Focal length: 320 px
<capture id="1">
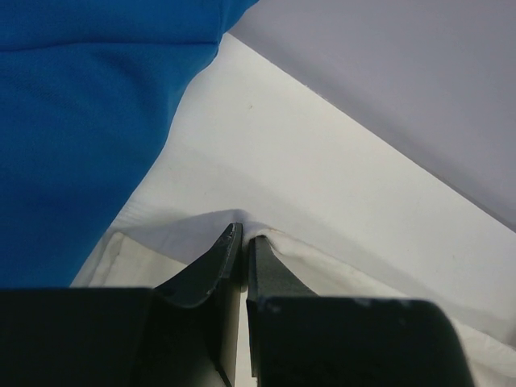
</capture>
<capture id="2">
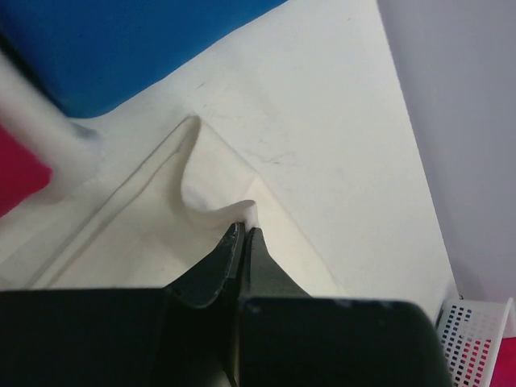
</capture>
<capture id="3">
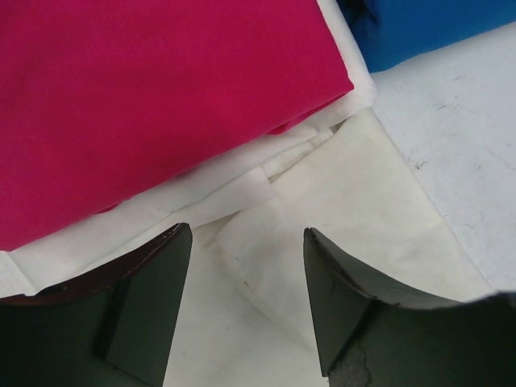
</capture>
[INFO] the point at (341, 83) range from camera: 14.5 cm.
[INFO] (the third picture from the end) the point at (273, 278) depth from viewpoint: 8.5 cm.
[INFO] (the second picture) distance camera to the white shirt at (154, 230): 19.3 cm.
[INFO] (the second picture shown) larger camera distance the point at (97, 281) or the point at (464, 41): The point at (464, 41).
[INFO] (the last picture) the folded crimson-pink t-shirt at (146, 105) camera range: 13.8 cm.
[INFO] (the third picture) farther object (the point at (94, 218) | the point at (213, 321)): The point at (213, 321).
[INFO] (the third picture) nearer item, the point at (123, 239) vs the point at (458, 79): The point at (123, 239).
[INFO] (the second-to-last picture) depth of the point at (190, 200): 20.5 cm.
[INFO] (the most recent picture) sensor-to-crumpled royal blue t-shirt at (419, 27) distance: 15.6 cm.
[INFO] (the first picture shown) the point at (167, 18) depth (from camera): 16.8 cm.
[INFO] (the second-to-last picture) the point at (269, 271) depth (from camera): 9.1 cm.
